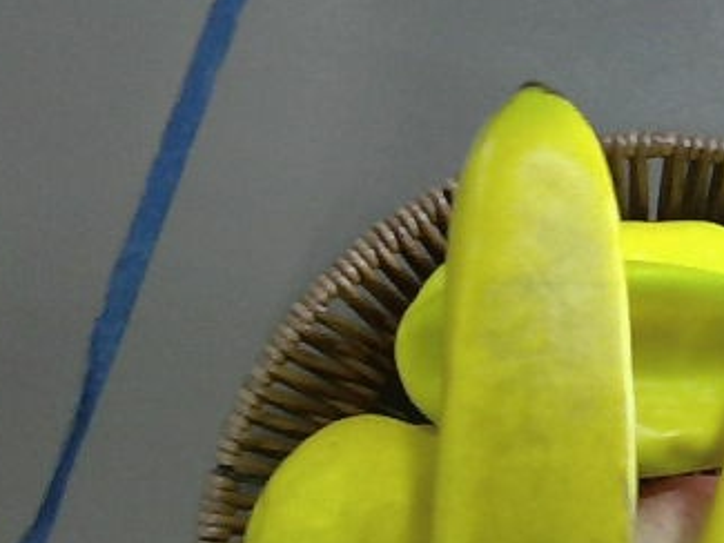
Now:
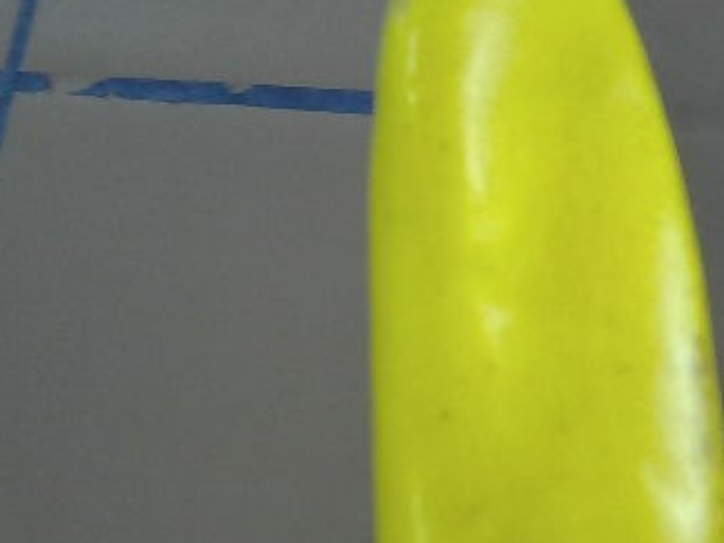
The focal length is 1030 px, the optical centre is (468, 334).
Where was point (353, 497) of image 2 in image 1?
out of view
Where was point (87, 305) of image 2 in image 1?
out of view
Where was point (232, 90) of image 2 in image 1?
out of view
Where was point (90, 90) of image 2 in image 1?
out of view
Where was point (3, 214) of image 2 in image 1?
out of view
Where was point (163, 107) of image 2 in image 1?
out of view
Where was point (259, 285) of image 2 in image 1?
out of view
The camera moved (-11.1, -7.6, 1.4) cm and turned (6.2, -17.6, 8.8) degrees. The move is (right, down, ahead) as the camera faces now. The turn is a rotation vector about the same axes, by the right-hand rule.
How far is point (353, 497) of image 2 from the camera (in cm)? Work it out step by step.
Match in image 1: out of view, so can't triangulate
Depth: about 38.7 cm
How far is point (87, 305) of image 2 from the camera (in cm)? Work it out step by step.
Match in image 1: out of view, so can't triangulate
Depth: about 44.9 cm
